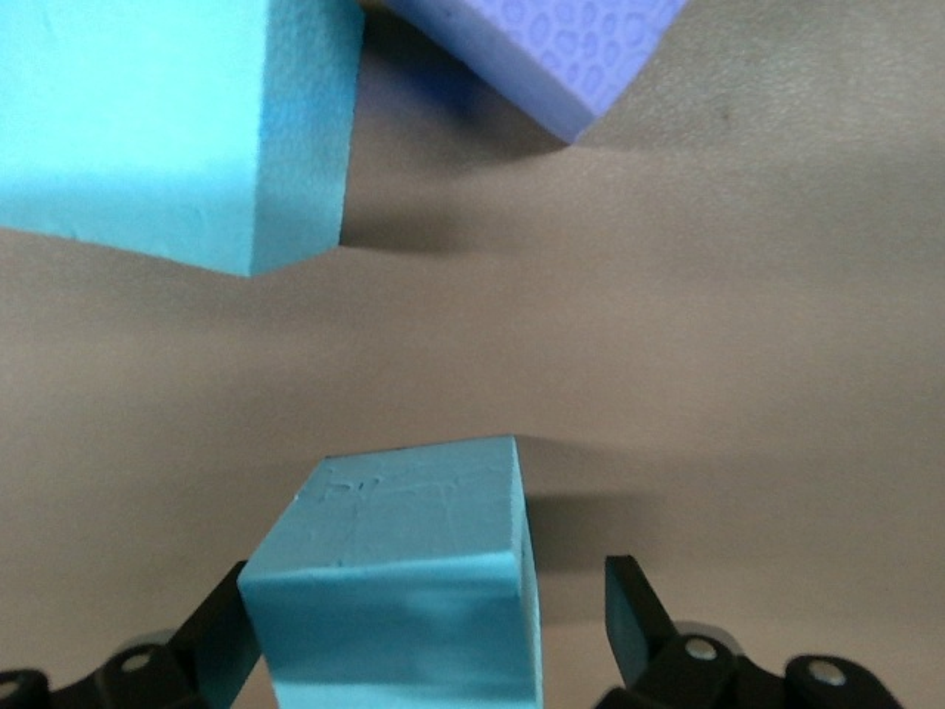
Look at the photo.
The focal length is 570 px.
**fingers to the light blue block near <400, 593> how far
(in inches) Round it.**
2 inches

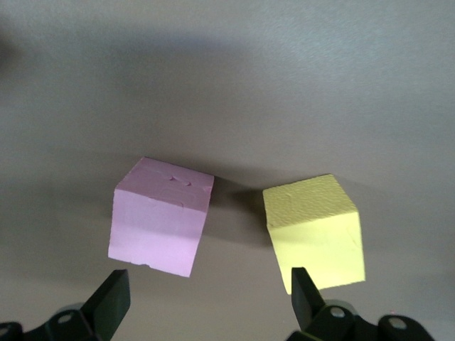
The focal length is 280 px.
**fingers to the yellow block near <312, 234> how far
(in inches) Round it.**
3 inches

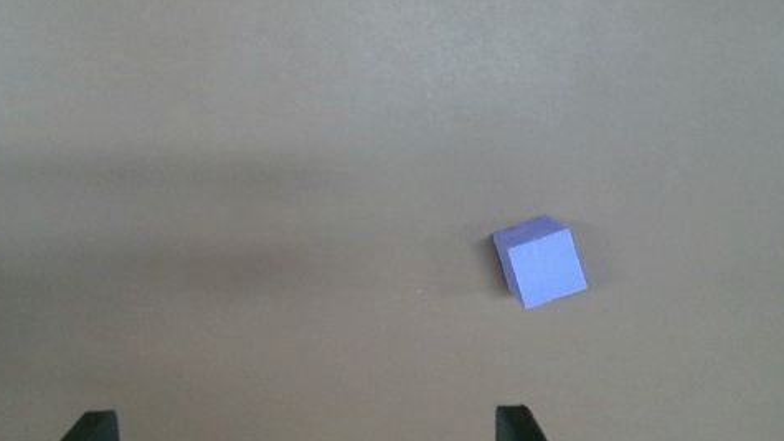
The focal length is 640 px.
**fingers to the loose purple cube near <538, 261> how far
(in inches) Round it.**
17 inches

